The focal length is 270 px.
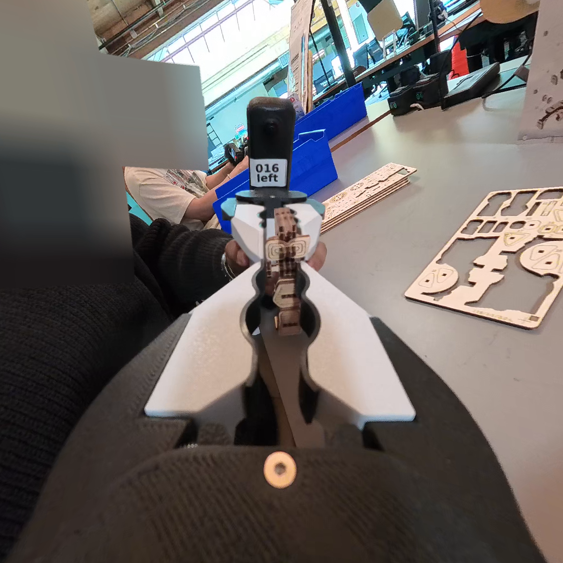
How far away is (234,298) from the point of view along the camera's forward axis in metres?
0.102

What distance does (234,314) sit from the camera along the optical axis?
0.094 m

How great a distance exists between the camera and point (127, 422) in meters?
0.061

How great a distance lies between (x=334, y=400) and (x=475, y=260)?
8.95 inches

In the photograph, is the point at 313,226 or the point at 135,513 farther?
the point at 313,226

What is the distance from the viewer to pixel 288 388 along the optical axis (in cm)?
22.8

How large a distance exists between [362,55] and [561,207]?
553.2 centimetres

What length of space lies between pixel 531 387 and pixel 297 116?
1.220 meters

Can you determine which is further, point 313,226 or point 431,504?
point 313,226

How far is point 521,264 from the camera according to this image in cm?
20.3

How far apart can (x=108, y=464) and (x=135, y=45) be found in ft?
22.372

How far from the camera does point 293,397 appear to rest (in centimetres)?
21.9

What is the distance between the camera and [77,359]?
18.7 cm

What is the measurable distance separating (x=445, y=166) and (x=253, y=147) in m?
0.294

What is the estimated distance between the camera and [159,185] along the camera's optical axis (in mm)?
1050

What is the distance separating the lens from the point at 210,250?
38.0cm

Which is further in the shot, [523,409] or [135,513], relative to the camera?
[523,409]

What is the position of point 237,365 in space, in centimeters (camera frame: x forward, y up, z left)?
(7.5, -2.4, 1.2)

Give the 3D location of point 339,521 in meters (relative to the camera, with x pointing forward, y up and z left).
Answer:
(0.043, -0.040, -0.010)

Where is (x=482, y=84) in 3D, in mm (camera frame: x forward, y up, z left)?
(557, 405, -416)

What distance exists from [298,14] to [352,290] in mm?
1445
